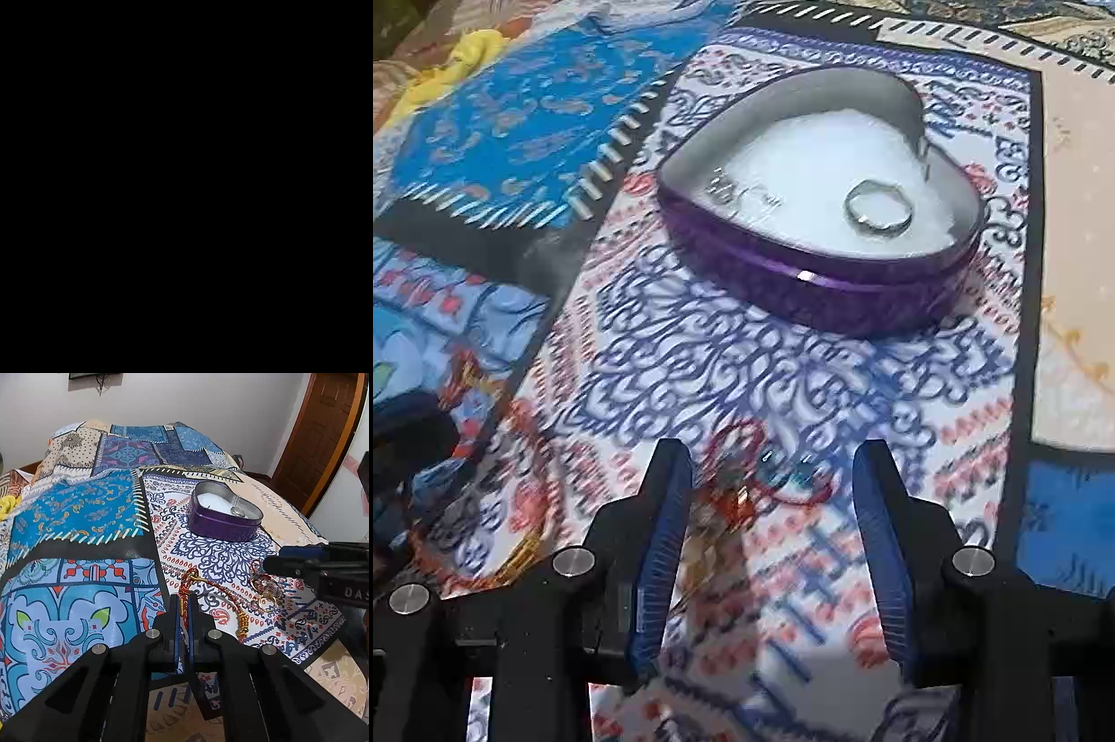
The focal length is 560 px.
**Question:** Tell me how far it is between point [874, 494] and point [659, 565]. Answer in cm. Round it.
**Answer:** 4 centimetres.

**Question:** How far into the scene is point [659, 565], counting from the camera in cm? Round it.
**Answer:** 9 centimetres.

**Question:** Tell me: point [1031, 161] or the purple heart-shaped tin at [837, 297], which is nearer the camera?
**Answer:** The purple heart-shaped tin at [837, 297].

